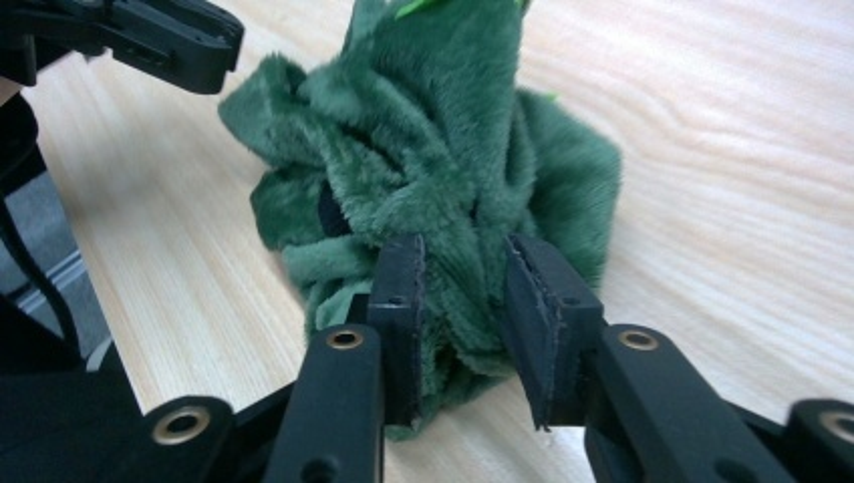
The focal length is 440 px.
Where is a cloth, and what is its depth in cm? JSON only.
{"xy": [450, 155], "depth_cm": 12.7}
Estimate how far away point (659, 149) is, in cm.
18.6
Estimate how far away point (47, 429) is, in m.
0.186
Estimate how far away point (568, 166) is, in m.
0.137
